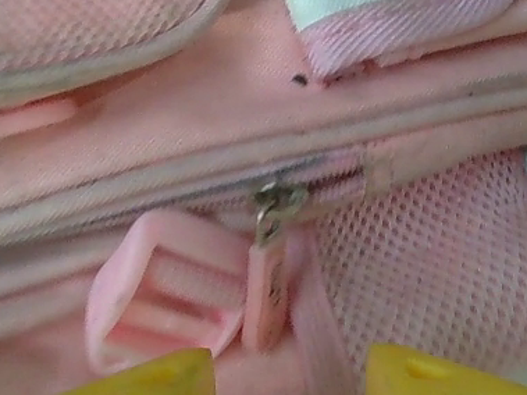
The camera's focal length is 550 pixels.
[request] Would the gripper's fingertips stop short of the bag at pixel 481,205 on a forward move of 13 cm?
[A] No
[B] Yes
[reply] A
[request] The bag at pixel 481,205 left of gripper?
[A] Yes
[B] No
[reply] B
